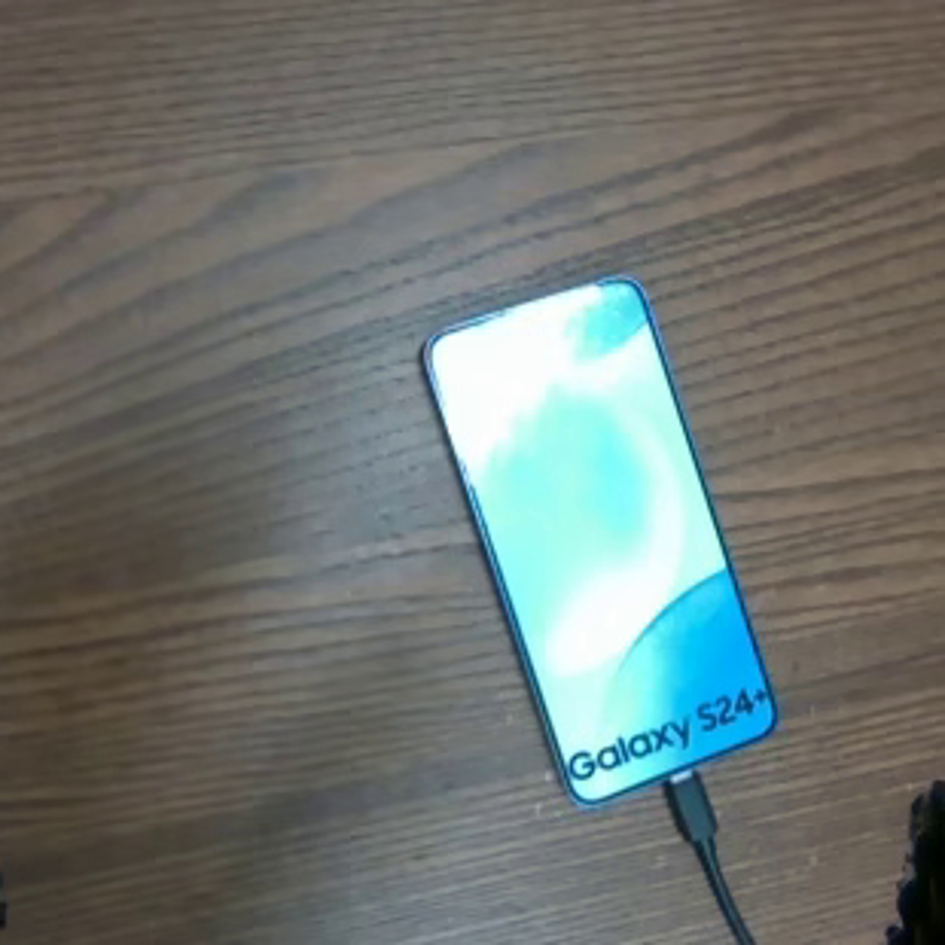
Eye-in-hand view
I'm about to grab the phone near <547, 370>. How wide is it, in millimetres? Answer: It's about 73mm across.
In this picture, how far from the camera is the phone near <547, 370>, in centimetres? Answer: I'd say 31.5cm.
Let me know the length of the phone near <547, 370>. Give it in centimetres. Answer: It's about 15.8cm long.
